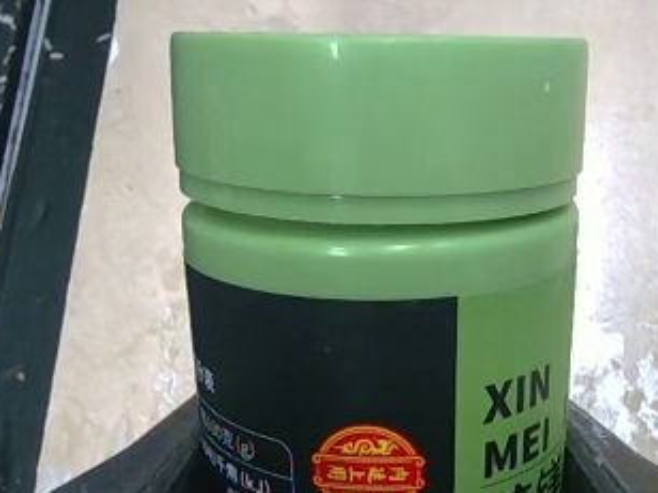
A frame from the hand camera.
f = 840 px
[request] From end to end, how long is the green cap located at <315, 129> in cm? Round it.
[reply] Approx. 5cm.
[request] The green cap located at <315, 129> width in cm? Round it.
[reply] Approx. 2cm.
[request] Tell me how far it is between the green cap located at <315, 129> and the green bottle located at <381, 220>. Use cm. Round it.
[reply] Approx. 1cm.
